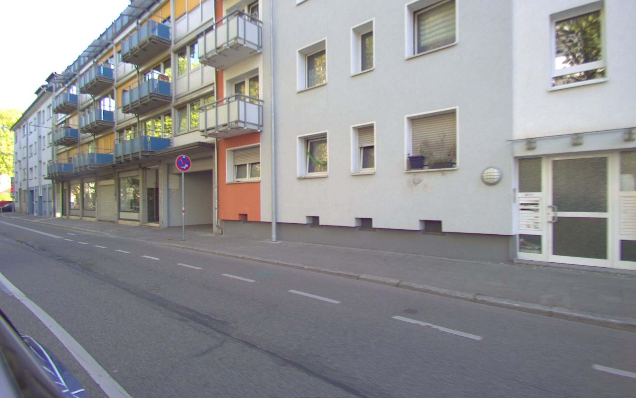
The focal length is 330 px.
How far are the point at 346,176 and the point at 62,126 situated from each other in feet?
112

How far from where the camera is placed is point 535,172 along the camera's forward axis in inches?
270

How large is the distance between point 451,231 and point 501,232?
101 cm

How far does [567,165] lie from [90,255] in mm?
12401

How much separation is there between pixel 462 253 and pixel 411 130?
317 centimetres

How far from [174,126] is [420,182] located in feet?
43.8

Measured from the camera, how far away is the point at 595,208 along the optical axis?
20.5 ft

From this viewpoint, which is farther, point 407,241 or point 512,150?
point 407,241

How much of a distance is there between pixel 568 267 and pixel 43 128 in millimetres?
41020

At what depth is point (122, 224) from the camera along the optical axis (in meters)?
21.3

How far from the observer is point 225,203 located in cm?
1341

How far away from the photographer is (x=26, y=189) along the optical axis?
43506 millimetres

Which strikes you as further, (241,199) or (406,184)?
(241,199)

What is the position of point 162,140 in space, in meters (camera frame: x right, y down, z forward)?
(-7.43, -2.75, 16.35)

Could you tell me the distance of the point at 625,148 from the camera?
19.6 feet

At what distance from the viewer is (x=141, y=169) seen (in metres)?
19.1

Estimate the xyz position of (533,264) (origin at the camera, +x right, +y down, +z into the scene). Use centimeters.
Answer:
(441, 129, 660)

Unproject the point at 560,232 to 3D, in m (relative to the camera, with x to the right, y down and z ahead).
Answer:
(4.95, 0.67, 6.60)

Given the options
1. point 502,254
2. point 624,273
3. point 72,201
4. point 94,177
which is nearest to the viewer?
point 624,273

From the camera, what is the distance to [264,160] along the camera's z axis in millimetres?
11756

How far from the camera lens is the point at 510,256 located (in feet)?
22.6

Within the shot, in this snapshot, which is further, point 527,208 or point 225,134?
point 225,134

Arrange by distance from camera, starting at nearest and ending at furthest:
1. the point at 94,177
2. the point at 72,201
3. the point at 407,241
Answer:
1. the point at 407,241
2. the point at 94,177
3. the point at 72,201
